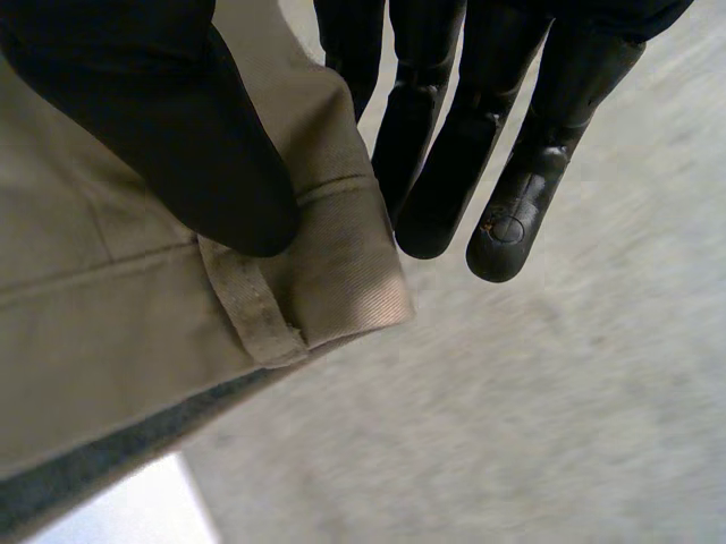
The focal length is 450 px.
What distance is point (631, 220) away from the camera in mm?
616

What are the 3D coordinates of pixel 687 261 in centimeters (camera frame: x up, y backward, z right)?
(1.0, -59.4, 44.1)

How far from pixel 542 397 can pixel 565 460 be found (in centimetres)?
8.3

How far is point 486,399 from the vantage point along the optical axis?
607 millimetres

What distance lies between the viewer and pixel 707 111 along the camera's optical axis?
0.62 metres

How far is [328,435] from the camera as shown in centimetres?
63.6

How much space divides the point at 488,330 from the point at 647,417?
8.83 inches

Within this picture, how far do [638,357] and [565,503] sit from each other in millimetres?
212

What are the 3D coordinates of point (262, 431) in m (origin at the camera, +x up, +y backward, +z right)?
(-0.239, -0.654, -0.141)

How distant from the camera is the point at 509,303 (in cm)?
62.4

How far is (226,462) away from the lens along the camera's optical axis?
25.77 inches

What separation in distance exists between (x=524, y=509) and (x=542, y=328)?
0.24 metres

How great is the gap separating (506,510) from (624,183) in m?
0.48

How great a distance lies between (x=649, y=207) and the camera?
0.61 metres

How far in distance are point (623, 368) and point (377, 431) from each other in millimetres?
339

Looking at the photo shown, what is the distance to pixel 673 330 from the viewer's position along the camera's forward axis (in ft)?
1.91

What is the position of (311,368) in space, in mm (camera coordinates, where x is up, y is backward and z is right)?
(-148, -657, -70)

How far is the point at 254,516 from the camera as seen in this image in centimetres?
63.4

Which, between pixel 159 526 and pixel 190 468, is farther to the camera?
pixel 190 468
